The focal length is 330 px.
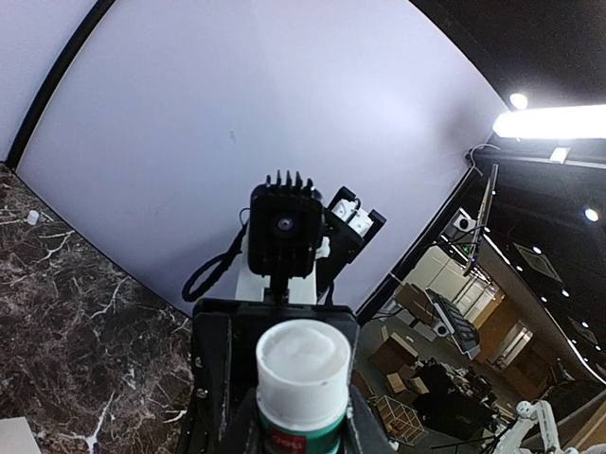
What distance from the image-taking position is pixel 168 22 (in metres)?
0.625

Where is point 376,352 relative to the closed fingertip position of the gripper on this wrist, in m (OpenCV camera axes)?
(0.929, 1.363, 3.375)

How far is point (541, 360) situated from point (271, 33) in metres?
6.506

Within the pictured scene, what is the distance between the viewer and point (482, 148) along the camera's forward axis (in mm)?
686

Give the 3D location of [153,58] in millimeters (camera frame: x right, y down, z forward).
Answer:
(-332, -401, 643)

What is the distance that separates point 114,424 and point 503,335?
6.251 meters

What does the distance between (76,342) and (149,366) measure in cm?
13.5

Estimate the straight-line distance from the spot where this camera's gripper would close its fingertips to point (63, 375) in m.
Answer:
0.439

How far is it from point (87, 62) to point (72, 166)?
0.885ft

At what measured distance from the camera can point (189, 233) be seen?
73.7 centimetres

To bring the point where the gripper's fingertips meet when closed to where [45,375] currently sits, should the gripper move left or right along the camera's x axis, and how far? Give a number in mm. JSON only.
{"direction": "left", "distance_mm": 340}

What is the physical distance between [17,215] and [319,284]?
26.01 inches

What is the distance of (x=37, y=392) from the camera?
288 mm

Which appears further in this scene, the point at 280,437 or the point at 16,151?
the point at 16,151

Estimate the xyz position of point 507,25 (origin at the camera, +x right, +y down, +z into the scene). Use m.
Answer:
(1.315, -1.263, 1.440)

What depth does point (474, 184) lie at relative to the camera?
0.734 metres

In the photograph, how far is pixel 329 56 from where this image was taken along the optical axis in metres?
0.668

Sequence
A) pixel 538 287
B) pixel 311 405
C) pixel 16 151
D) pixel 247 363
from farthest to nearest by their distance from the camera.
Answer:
pixel 538 287
pixel 16 151
pixel 247 363
pixel 311 405

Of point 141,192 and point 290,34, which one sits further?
point 141,192

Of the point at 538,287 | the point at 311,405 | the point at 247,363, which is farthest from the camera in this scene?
the point at 538,287

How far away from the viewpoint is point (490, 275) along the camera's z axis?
4.815 m

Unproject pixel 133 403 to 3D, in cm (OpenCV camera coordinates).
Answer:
(-24.1, 26.2, 39.8)

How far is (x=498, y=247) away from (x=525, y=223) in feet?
4.435

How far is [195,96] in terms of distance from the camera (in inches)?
26.44

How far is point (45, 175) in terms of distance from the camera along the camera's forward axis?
0.681 meters

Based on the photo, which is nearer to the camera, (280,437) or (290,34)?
(280,437)

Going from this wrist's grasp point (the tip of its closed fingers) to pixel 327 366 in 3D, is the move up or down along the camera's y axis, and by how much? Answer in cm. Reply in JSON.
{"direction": "up", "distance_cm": 2.4}
